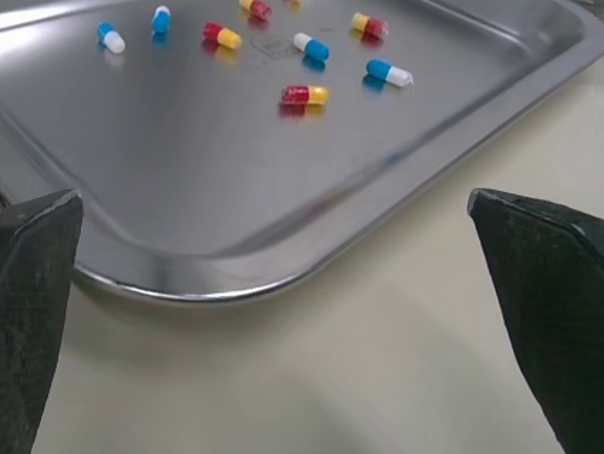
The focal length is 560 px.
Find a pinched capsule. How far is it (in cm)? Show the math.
Position in the image: (304, 96)
Edge pixels: (282, 95), (329, 95)
Size in the image = 329 - 282 = 47 px
Actual size ≈ 1.9 cm
Distance from the camera = focal length * actual size / size in the image = 560 * 1.9 / 47 = 22.6 cm
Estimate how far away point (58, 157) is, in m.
0.18
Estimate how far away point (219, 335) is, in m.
0.14
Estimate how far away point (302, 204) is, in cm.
17.9
